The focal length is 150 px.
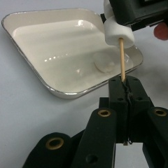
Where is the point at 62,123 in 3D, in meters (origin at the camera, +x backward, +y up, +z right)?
(-0.150, -0.038, -0.020)

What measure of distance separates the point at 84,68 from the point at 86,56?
0.086 ft

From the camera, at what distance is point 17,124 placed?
0.143 m

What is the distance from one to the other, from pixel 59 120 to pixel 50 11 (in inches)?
6.77

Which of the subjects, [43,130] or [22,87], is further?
[22,87]

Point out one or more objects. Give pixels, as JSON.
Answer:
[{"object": "skewer", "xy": [122, 59]}]

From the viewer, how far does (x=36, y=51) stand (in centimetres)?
20.4

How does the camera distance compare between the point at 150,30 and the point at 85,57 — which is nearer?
the point at 85,57

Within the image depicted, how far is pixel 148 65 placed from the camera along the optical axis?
0.236 m

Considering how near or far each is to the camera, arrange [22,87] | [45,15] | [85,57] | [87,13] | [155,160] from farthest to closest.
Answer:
[87,13] > [45,15] > [85,57] > [22,87] > [155,160]

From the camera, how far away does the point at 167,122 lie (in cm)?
5.8

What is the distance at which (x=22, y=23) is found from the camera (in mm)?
225

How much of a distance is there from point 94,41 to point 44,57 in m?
0.088

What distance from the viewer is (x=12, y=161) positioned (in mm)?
125

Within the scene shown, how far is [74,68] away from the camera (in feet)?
0.648

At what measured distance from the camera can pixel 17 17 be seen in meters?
0.220

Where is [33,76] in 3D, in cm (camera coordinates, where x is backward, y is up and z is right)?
(-18.0, 0.8, -5.5)

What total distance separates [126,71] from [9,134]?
5.80 inches
